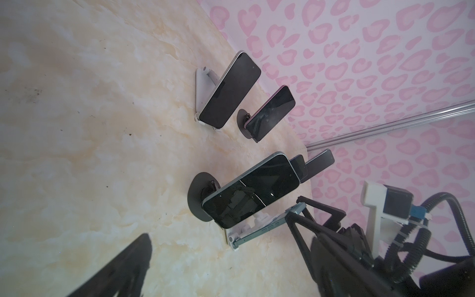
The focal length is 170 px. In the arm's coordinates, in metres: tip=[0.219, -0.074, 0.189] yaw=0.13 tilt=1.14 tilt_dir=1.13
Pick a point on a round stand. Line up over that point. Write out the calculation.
Round stand: at (201, 188)
Where the gripper would land: (113, 235)
Gap right in the picture ≈ 0.129 m
Gap up in the picture ≈ 0.072 m
Picture right, in the arm's axes = (cos(yaw), sin(yaw)) = (cos(0.13), sin(0.13)) = (0.992, 0.130)
Picture up, in the arm's axes = (-sin(yaw), cos(yaw)) = (-0.130, 0.992)
Move = gap right × picture right + gap up × picture up = 0.129 × (0.992, 0.130) + 0.072 × (-0.130, 0.992) = (0.119, 0.088) m
New position = tip + move = (0.219, -0.074) + (0.119, 0.088) = (0.338, 0.014) m
Length of the move = √(0.119² + 0.088²) = 0.148 m
Lined up before the move (within 0.02 m)? 0.148 ≥ 0.02, so no
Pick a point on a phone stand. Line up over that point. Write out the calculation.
Phone stand: at (206, 77)
Where the gripper would land: (113, 235)
Gap right in the picture ≈ 0.114 m
Gap up in the picture ≈ 0.310 m
Picture right, in the arm's axes = (cos(yaw), sin(yaw)) = (cos(0.13), sin(0.13)) = (0.992, 0.130)
Picture up, in the arm's axes = (-sin(yaw), cos(yaw)) = (-0.130, 0.992)
Move = gap right × picture right + gap up × picture up = 0.114 × (0.992, 0.130) + 0.310 × (-0.130, 0.992) = (0.073, 0.322) m
New position = tip + move = (0.219, -0.074) + (0.073, 0.322) = (0.292, 0.248) m
Length of the move = √(0.073² + 0.322²) = 0.330 m
Lined up before the move (within 0.02 m)? 0.330 ≥ 0.02, so no
